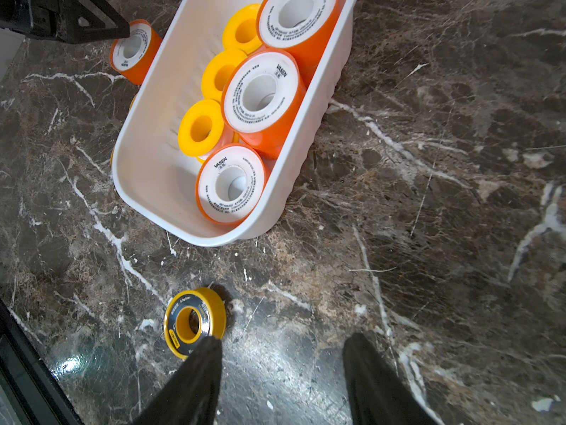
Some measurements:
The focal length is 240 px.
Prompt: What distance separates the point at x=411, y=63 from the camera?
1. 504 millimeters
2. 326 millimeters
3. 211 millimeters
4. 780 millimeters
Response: 3

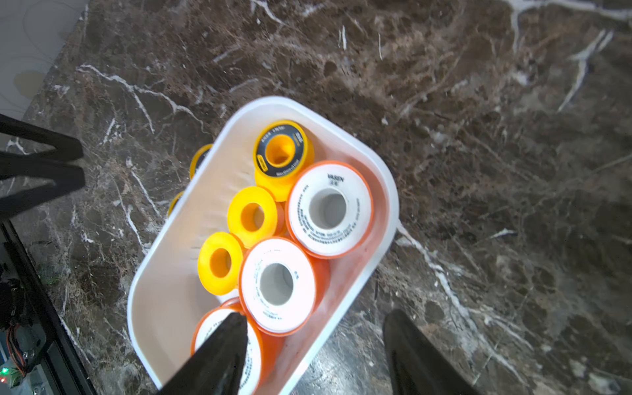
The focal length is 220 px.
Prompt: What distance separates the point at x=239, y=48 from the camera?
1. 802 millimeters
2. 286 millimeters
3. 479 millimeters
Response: 2

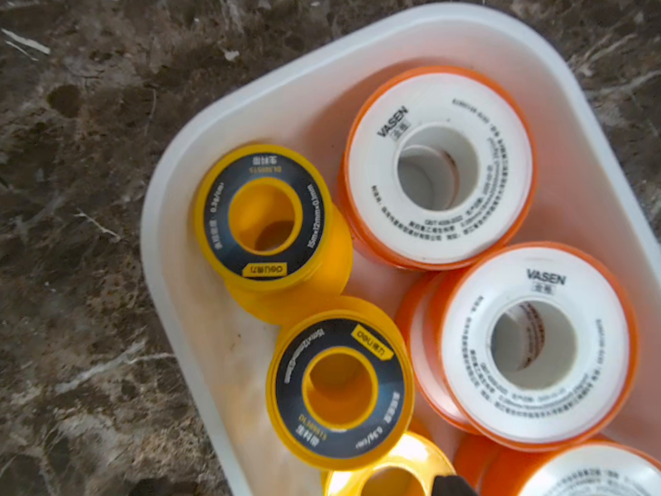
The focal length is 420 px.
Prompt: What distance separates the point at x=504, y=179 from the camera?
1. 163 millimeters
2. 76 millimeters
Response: 1

